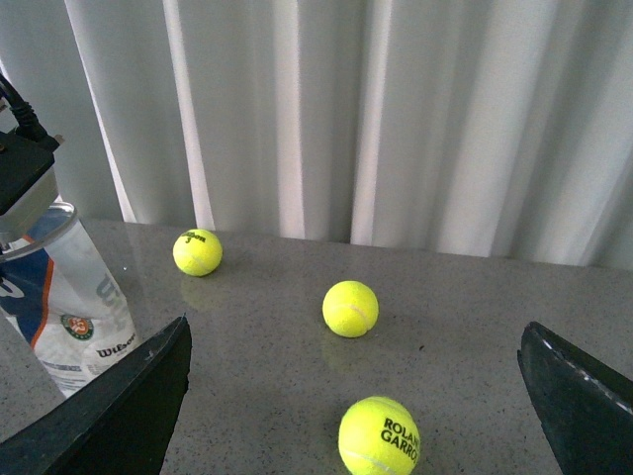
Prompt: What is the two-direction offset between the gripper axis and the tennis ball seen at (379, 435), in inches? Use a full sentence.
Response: Aligning the claw with the tennis ball seen at (379, 435) in the gripper's frame takes 1.6 in right and 8.2 in down.

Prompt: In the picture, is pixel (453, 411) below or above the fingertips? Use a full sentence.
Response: In the picture, pixel (453, 411) is below the fingertips.

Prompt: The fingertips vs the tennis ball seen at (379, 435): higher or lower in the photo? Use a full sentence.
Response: The fingertips are higher in the photo.

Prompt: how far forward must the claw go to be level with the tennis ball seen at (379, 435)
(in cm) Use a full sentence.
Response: Ignoring sideways offset, the tennis ball seen at (379, 435) is ahead of the fingertips along the approach axis by 11.0 cm.

